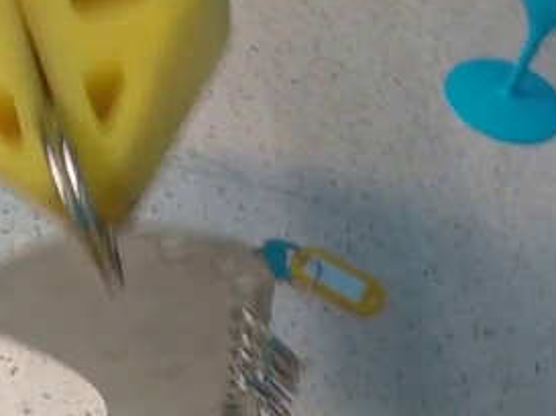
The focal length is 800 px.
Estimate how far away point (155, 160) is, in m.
0.099
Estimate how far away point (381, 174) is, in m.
0.431
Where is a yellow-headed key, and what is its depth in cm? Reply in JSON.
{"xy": [326, 278], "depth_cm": 38.3}
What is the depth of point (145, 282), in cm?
11.5
